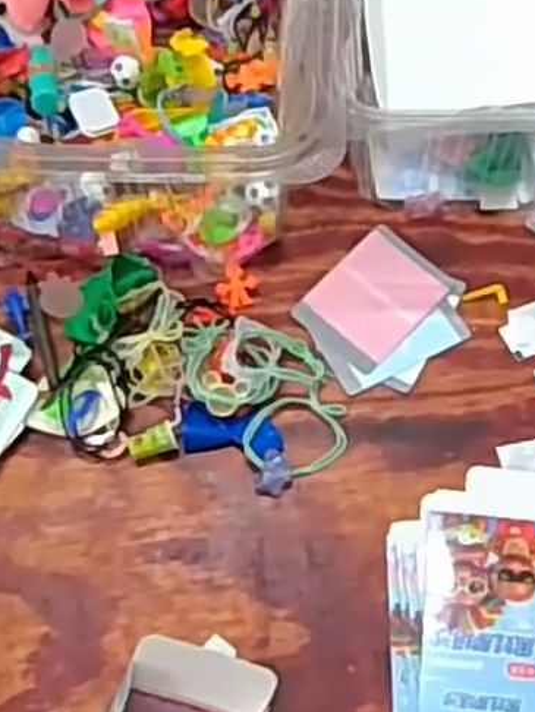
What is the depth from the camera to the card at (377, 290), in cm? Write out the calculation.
Opposite edges: (317, 349), (423, 257)
Real span across the view ~ 8.8 cm
Span in pixels = sqrt((423 - 317)**2 + (349 - 257)**2) = 140 px
Focal length ~ 1050 px
Depth = focal length * real span / span in pixels = 1050 * 8.8 / 140 = 66.0 cm
